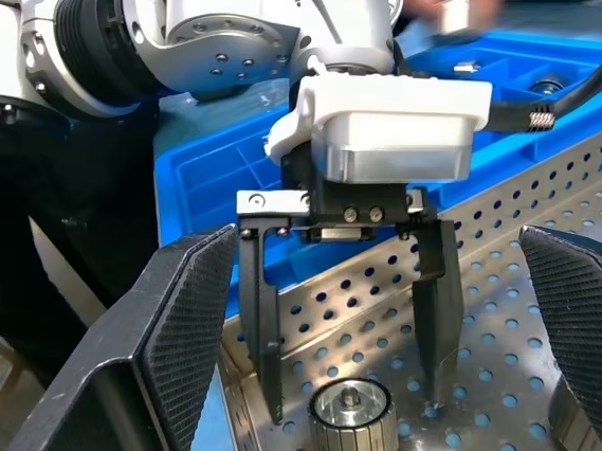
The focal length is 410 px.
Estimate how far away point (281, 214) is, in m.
0.16
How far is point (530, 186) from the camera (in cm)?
25.2
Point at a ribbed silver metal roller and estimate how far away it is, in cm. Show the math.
Pixel: (352, 416)
Opposite edges: (309, 415), (395, 415)
Apparent size = 395 - 309 = 86 px
Physical size: about 3.2 cm
Distance = focal length * physical size / apparent size = 410 * 3.2 / 86 = 15.3 cm
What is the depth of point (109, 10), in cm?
18.3
